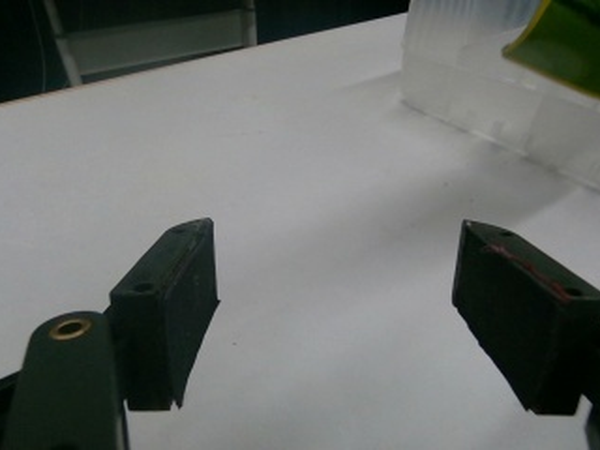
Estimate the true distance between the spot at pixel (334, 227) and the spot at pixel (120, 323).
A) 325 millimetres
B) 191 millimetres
B) 191 millimetres
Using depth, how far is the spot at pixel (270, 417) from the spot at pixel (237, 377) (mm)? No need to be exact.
23 millimetres
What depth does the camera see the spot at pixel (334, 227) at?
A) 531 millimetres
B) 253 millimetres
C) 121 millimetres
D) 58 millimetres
B) 253 millimetres
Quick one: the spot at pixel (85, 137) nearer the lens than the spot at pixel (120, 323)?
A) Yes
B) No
B) No
